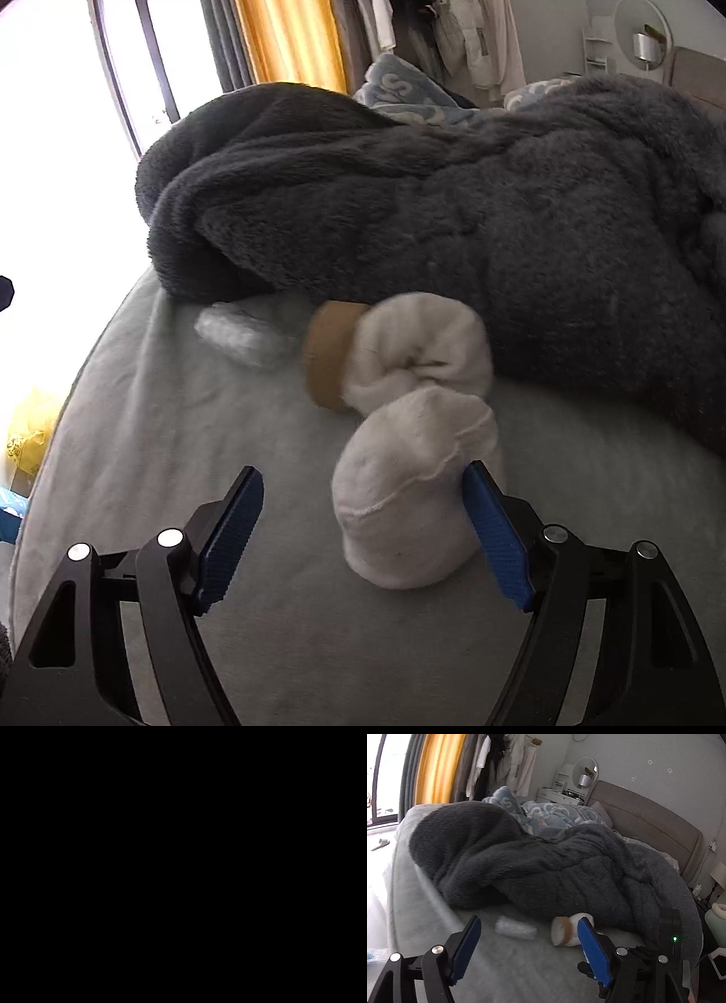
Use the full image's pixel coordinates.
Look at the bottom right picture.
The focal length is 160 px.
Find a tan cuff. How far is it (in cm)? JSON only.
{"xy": [562, 930], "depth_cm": 25.4}
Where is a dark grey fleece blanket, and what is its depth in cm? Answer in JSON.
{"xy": [530, 866], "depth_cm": 26.3}
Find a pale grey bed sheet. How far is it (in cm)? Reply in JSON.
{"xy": [504, 985], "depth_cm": 17.4}
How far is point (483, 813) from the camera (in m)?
0.284
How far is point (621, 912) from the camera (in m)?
0.314
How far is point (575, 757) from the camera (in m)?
1.921
